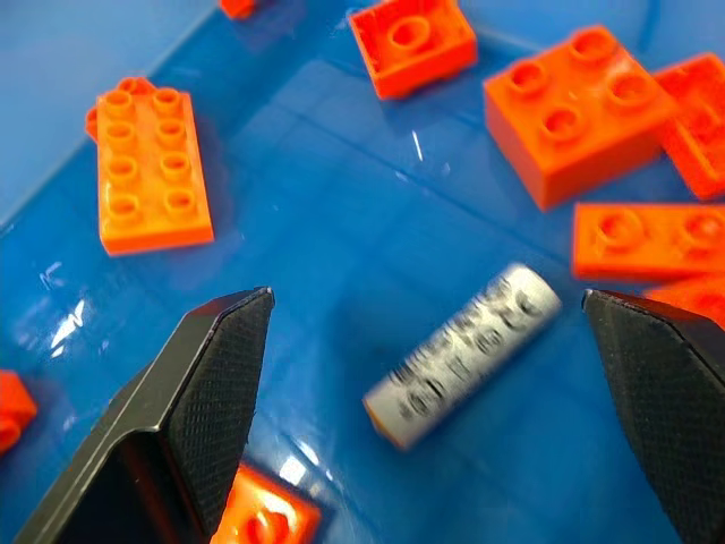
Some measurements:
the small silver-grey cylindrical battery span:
5.0 centimetres
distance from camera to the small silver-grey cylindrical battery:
9.8 centimetres
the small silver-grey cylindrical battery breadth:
1.5 centimetres
